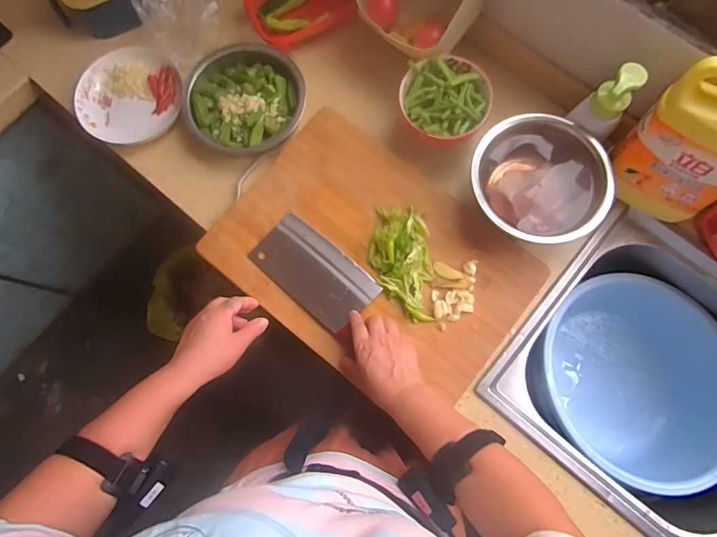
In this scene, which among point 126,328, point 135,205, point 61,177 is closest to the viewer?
point 61,177

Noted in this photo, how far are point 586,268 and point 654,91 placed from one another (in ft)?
0.851

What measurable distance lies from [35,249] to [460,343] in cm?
111.6

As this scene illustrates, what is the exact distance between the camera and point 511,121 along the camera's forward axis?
0.631 m

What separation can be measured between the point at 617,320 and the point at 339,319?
51.8 cm

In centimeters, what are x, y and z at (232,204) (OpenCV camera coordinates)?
(-19.6, -9.9, 68.6)

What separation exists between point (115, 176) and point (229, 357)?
964 millimetres

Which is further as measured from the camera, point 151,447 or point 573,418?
point 573,418

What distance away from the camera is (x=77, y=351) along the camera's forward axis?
147.1 cm

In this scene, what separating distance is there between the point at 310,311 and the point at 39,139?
2.511ft

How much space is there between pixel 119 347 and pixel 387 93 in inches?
53.06

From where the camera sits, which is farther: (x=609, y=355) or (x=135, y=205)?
(x=135, y=205)

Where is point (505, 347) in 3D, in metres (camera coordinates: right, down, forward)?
(0.215, 0.116, 0.640)

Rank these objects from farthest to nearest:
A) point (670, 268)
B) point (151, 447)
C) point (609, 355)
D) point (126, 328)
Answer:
point (126, 328) → point (609, 355) → point (670, 268) → point (151, 447)

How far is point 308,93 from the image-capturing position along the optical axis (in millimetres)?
749

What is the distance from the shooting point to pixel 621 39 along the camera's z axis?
1.975ft

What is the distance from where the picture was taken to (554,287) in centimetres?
66.0

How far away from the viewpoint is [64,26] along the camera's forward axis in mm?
810

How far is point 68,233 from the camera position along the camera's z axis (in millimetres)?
1203

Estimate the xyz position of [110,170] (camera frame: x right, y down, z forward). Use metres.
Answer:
(-0.671, -0.266, 1.188)

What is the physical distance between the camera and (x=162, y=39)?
762mm

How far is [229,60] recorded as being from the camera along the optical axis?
0.741m

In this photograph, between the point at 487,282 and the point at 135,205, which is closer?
the point at 487,282
